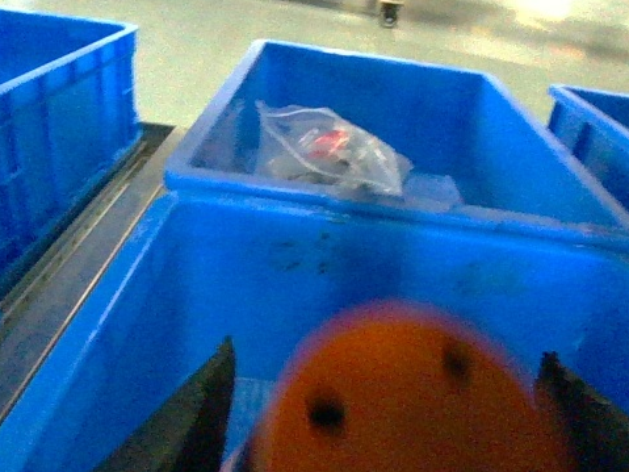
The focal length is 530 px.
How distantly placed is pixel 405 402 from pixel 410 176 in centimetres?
74.4

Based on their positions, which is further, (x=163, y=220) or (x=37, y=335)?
(x=37, y=335)

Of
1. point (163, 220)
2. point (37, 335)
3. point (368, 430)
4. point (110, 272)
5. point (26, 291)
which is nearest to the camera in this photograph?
point (368, 430)

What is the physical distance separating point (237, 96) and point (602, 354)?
0.428 metres

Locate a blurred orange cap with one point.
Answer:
(414, 445)

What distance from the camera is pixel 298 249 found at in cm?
35.1

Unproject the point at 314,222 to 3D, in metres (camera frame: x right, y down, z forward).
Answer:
(0.000, -0.008, 0.342)

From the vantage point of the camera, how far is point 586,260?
351 mm

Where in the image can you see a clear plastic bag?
[322, 149]

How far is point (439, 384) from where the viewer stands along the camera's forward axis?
0.075 metres

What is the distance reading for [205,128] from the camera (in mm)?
432

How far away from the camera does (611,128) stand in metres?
0.613

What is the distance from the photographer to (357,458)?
70 mm

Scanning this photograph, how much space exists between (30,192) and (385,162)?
37.7cm

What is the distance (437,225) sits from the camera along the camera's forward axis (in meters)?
0.350

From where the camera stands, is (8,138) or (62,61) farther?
(62,61)

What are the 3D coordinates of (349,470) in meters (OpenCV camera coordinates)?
(0.005, 0.032, 0.070)

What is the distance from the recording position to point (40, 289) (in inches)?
19.61

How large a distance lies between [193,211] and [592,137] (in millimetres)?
550
